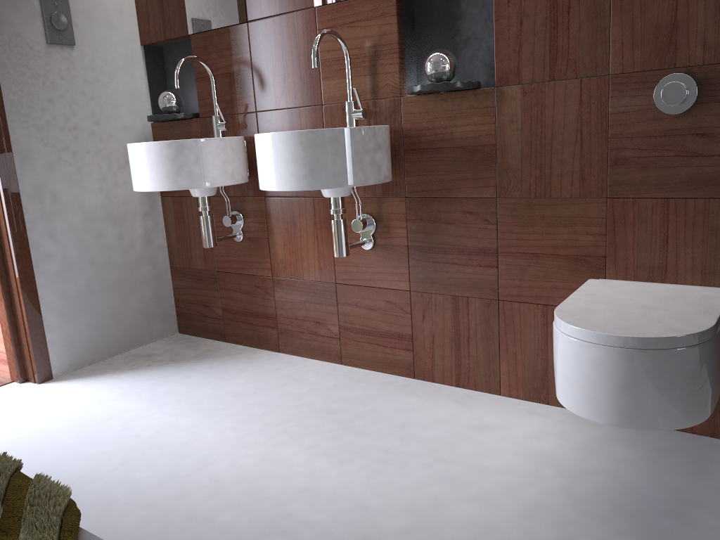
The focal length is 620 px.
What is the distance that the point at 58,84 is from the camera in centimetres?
235

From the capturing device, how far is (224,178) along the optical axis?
217cm

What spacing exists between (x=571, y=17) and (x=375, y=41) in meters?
0.62

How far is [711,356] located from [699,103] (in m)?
0.65

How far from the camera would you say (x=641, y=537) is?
1282 millimetres

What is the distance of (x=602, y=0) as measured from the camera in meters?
1.59

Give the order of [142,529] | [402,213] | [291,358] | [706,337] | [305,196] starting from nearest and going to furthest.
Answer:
[706,337]
[142,529]
[402,213]
[305,196]
[291,358]

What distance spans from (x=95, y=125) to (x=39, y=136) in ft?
0.78

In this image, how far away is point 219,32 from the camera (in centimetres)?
236

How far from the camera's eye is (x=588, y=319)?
1.30m

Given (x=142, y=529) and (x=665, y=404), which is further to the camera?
(x=142, y=529)

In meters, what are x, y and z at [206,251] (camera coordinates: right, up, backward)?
(-0.66, 0.08, -2.66)

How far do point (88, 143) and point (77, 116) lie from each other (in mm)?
107

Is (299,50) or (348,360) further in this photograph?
(348,360)

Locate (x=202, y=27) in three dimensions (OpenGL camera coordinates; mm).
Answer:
(-604, 930, -2395)

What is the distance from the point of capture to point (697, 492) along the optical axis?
1420 millimetres

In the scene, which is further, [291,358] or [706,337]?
[291,358]

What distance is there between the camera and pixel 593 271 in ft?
5.71

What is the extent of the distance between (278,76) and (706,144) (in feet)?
4.59

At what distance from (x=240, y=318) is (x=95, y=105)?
3.38 ft

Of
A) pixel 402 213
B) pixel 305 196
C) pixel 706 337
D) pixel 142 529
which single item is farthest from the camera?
pixel 305 196

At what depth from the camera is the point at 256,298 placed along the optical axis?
2545mm

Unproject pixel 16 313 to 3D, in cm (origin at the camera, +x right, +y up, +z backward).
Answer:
(-129, -17, -234)
